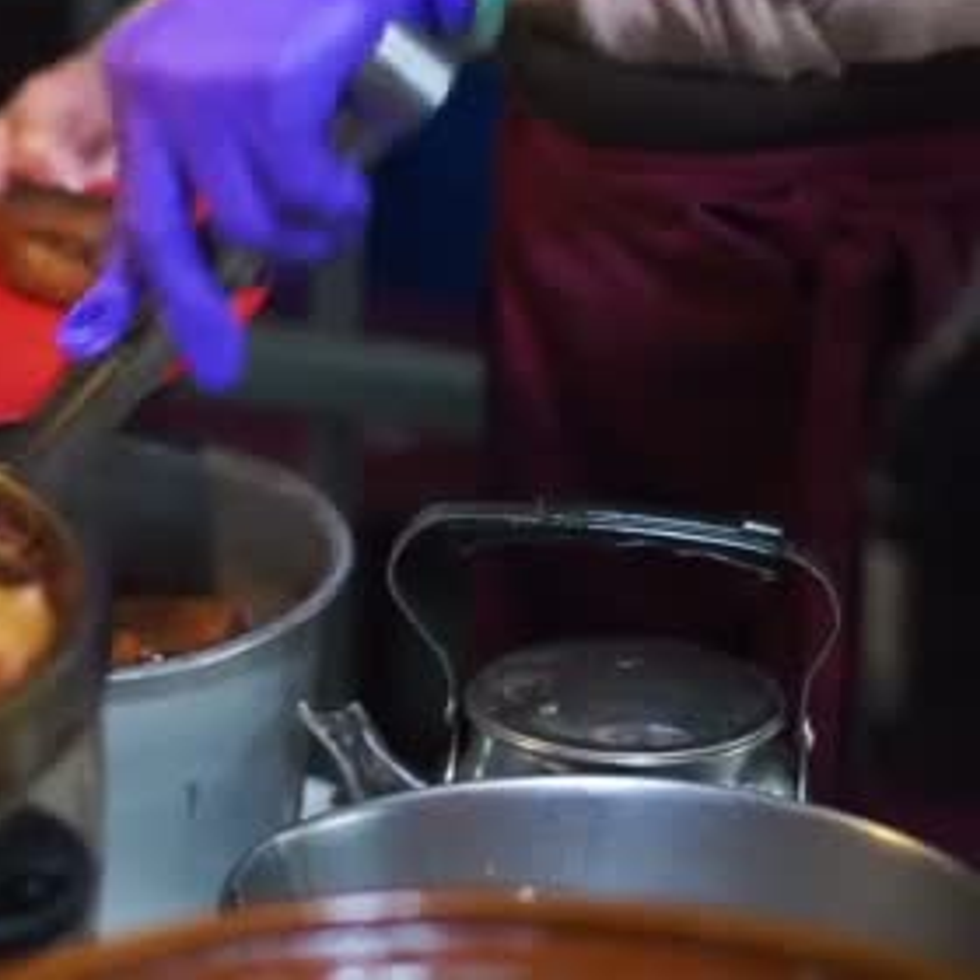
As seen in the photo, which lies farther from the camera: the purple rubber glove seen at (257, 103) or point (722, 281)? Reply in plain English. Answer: It's point (722, 281).
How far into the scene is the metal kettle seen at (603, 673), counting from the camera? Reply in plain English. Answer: 154 cm, roughly.
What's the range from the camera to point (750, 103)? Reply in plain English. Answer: Depth: 182 cm.
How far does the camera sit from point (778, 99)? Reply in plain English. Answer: I'd say 181 cm.
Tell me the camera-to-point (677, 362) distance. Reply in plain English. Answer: Depth: 189 cm.
